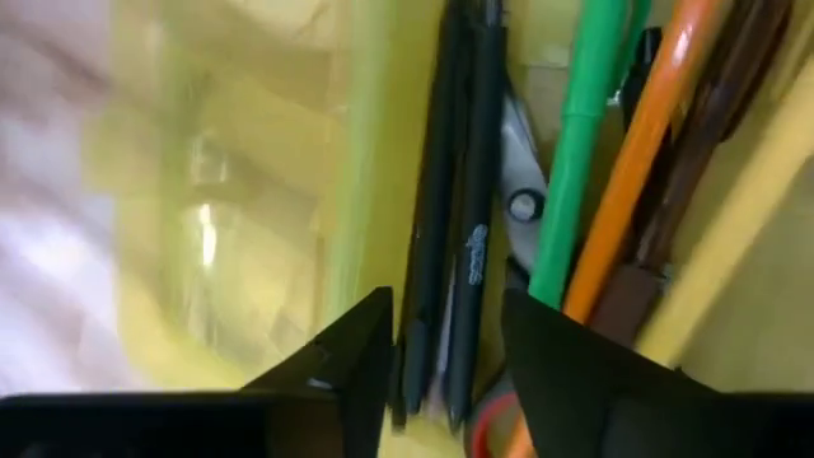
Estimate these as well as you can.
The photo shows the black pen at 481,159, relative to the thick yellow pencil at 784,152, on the left.
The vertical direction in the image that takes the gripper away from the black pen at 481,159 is down.
